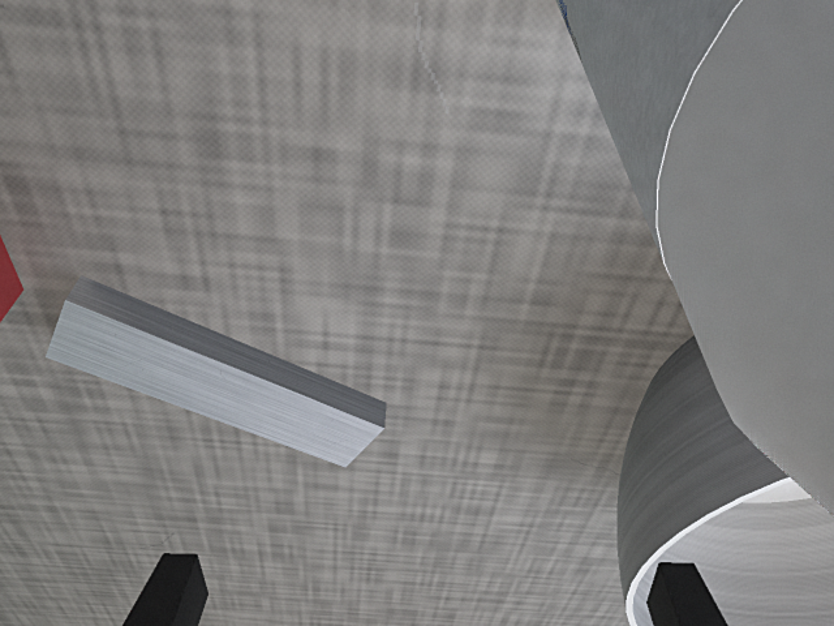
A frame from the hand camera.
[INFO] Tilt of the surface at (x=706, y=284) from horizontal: 90°
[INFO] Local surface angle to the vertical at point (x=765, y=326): 21°
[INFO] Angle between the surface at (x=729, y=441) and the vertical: 6°
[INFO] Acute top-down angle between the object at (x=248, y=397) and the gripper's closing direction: 33°
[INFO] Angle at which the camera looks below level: 47°
